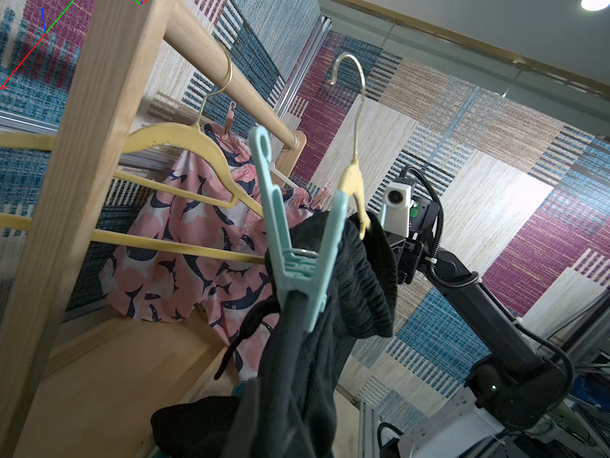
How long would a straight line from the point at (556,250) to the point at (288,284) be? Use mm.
902 mm
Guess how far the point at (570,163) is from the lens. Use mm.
723 mm
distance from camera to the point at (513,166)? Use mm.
745 mm
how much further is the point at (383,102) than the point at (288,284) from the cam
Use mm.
694 mm
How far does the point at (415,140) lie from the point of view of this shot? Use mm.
786 mm
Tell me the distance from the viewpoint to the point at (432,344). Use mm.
812 mm
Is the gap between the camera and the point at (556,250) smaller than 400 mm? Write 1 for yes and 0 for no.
0
